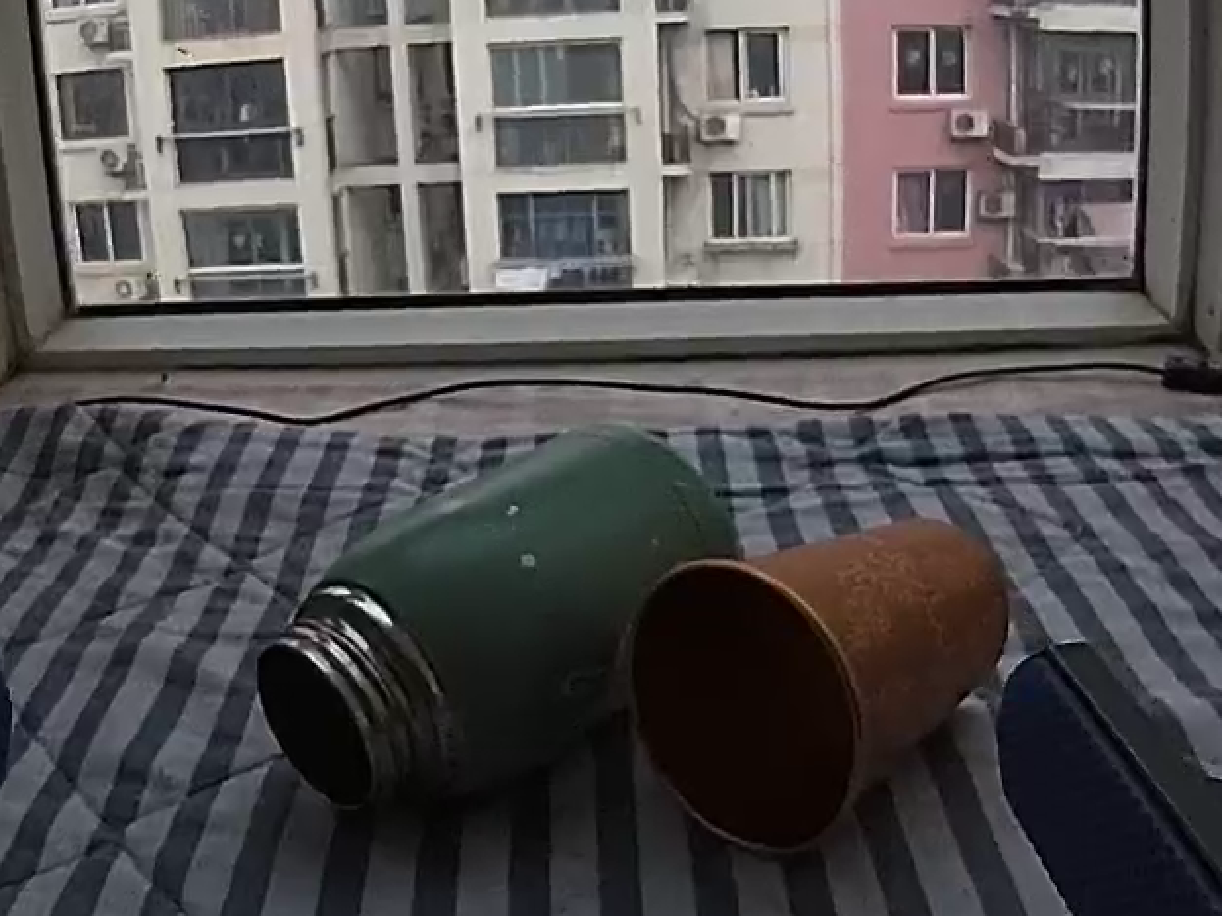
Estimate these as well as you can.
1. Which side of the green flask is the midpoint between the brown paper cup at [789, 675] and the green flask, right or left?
right
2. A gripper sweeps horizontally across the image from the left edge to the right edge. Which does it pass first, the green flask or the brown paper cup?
the green flask
